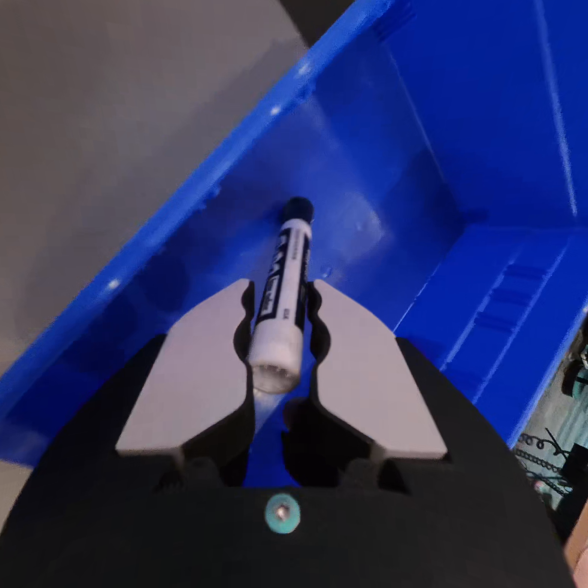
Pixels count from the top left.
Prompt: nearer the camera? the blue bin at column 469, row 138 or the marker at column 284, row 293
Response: The marker

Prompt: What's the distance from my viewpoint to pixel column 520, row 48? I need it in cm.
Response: ~16.3 centimetres

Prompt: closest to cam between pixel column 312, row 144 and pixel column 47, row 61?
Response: Pixel column 47, row 61

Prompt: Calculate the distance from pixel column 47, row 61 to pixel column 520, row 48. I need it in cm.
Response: ~22.1 centimetres

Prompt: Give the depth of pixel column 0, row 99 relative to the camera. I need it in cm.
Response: ~11.3 centimetres

